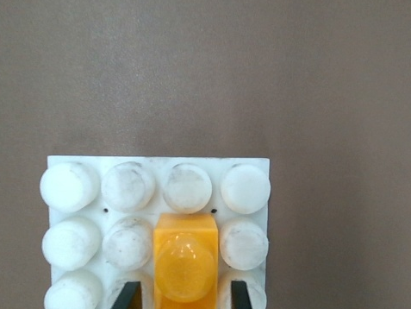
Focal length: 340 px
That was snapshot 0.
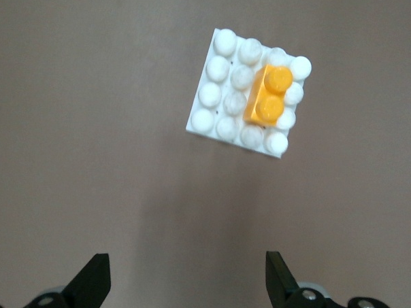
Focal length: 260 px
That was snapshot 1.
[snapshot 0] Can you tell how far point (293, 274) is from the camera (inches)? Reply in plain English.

It's 8.1 inches away.

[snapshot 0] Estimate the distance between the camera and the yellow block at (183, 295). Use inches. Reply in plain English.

Depth: 5.6 inches.

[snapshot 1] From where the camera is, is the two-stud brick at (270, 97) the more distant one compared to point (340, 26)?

No.

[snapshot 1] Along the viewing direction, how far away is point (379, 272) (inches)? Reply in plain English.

The camera is 14.9 inches from point (379, 272).

